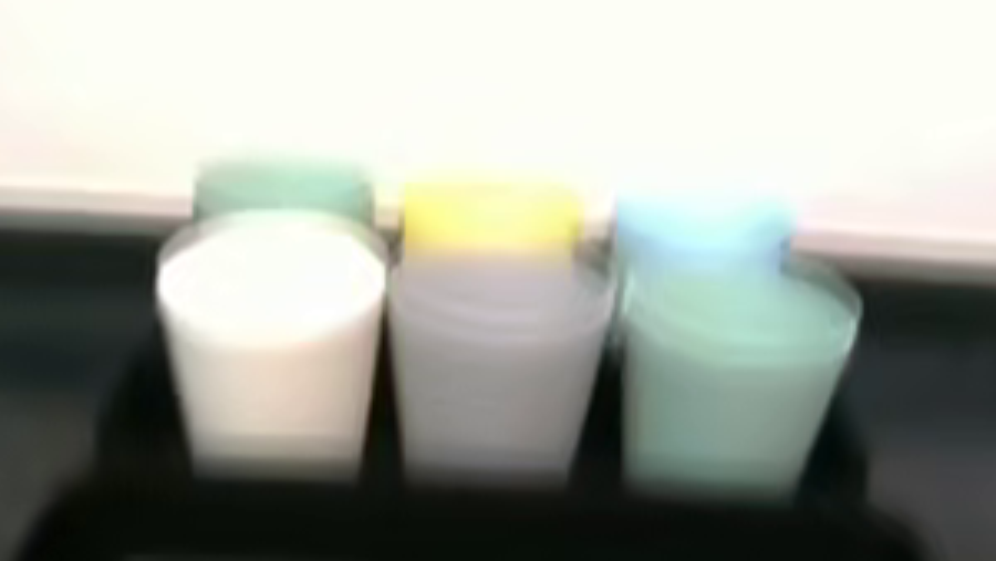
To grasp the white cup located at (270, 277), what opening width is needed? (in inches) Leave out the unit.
2.6
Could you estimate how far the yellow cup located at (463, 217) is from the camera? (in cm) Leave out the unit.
42.8
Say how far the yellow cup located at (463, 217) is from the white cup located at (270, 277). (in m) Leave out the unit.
0.096
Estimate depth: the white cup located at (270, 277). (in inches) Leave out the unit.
14.2
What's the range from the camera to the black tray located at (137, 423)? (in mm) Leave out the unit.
391
